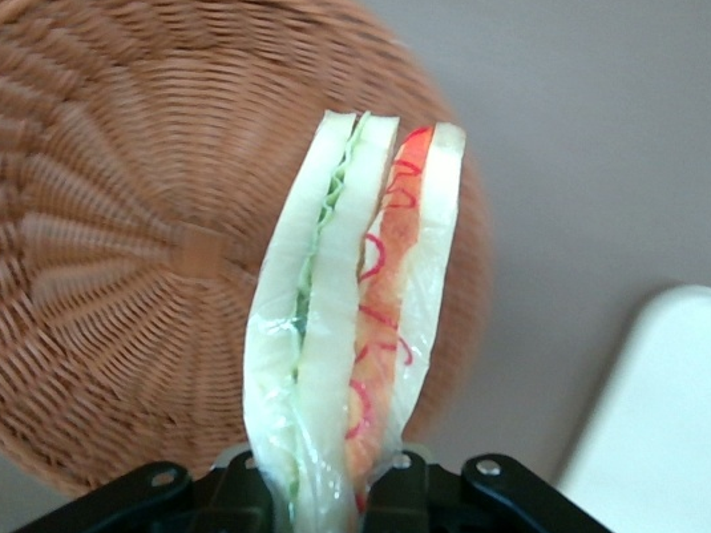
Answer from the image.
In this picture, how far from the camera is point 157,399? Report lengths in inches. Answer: roughly 12.5 in
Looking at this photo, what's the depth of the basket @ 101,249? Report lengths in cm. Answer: roughly 29.6 cm
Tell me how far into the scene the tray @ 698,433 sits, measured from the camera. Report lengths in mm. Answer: roughly 317 mm
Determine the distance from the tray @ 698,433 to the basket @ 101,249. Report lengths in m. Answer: roughly 0.377 m
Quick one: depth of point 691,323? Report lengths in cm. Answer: roughly 30.1 cm
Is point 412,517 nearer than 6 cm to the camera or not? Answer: no
